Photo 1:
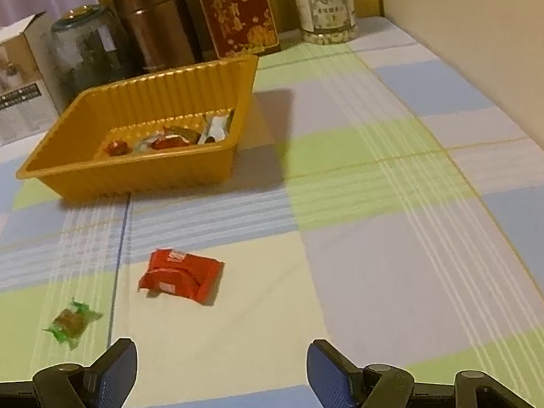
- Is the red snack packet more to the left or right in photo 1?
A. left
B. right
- A
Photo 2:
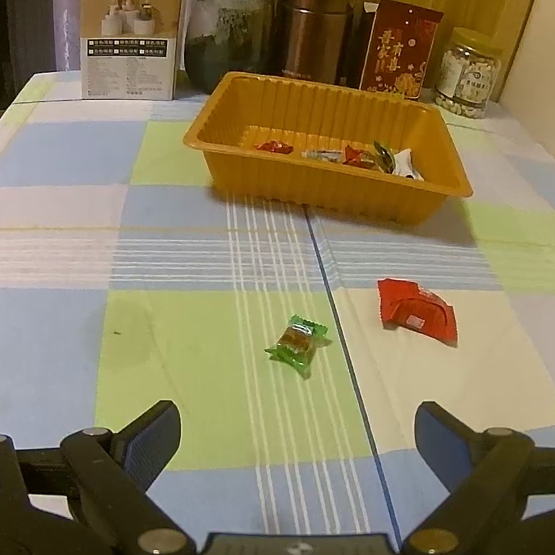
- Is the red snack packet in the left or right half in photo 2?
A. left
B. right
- B
